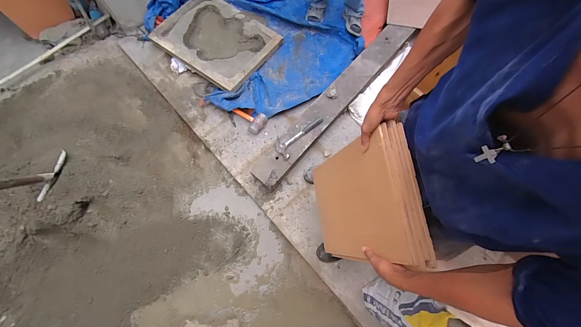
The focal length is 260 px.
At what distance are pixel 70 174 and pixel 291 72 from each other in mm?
1236

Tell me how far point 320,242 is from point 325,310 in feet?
0.998

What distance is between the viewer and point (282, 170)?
1285 mm

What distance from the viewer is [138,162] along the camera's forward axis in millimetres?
1365

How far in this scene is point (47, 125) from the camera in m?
1.393

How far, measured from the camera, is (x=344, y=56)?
5.264 feet

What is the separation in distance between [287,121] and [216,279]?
35.05 inches

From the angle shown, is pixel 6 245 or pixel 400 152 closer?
pixel 400 152

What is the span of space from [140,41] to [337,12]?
1.280 m

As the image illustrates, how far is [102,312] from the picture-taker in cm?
117.0

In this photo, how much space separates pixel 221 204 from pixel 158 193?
1.066 feet

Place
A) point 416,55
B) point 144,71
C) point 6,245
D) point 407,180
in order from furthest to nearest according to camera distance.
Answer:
point 144,71 > point 6,245 > point 407,180 > point 416,55

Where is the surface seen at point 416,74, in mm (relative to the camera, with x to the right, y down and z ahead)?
(237, -167, 490)

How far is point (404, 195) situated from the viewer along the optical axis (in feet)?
1.768

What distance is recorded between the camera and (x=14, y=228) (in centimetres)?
121.1

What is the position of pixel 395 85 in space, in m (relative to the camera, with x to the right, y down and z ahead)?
(0.209, -0.156, 0.517)

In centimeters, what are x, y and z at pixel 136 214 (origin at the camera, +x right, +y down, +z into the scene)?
(-75.5, 25.2, 127.9)

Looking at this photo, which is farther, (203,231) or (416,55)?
(203,231)

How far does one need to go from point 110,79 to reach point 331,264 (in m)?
1.647

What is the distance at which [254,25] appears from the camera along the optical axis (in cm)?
160.0

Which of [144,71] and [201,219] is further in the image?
[144,71]

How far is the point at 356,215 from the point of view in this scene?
70.6cm

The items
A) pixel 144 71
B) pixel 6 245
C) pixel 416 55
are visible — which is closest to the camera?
pixel 416 55
